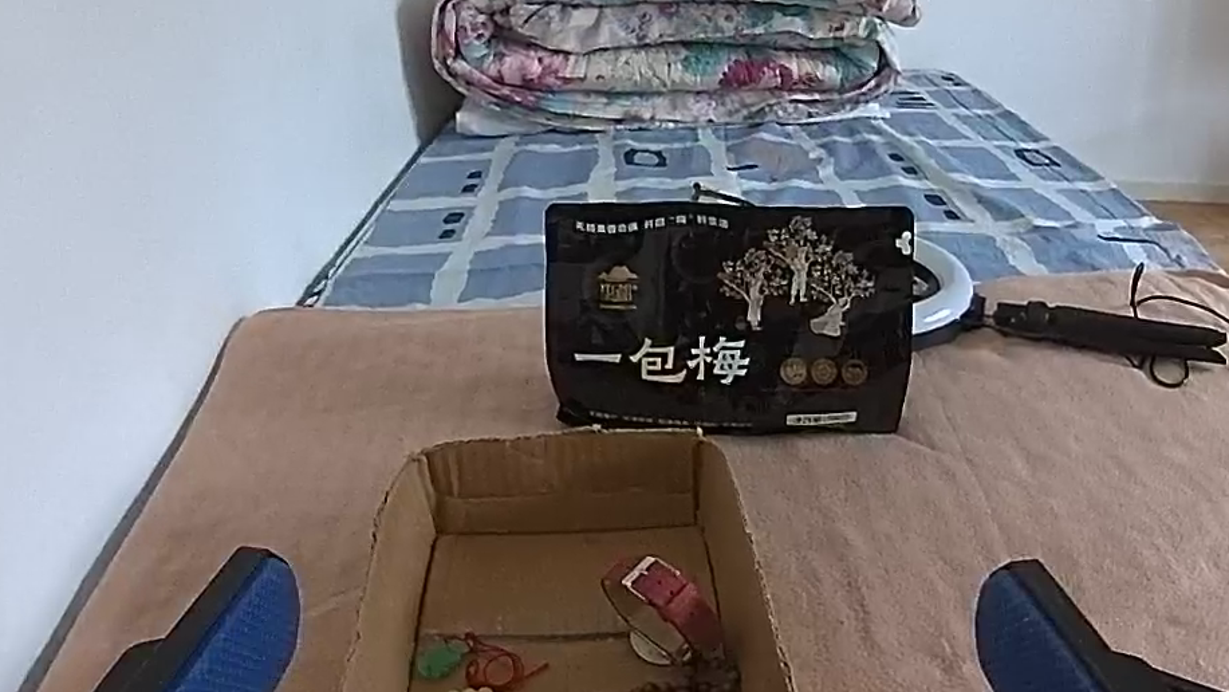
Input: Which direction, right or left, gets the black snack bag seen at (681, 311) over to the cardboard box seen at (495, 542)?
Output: left
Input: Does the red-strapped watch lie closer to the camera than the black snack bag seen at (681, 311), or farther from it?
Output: closer
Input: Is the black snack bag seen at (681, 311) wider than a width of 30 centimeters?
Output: no
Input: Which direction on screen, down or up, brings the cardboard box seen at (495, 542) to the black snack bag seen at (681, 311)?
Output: up
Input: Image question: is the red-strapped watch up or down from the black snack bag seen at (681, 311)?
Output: down
